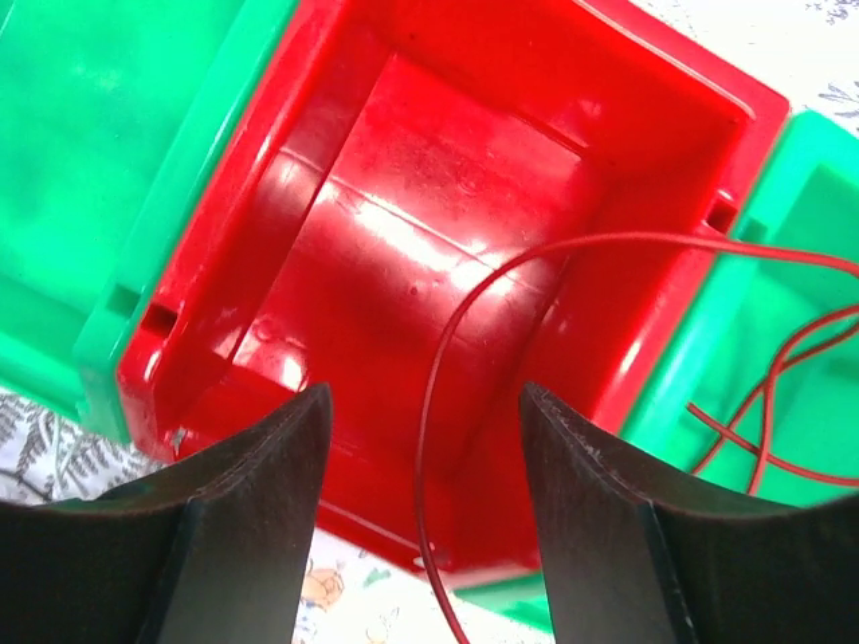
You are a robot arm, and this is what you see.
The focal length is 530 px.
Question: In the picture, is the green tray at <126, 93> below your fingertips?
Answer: No.

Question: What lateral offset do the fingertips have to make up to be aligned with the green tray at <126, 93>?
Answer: 11 centimetres to the left.

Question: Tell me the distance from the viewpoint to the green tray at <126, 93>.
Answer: That's 19 centimetres.

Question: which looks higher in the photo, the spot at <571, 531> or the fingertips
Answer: The fingertips are higher in the photo.

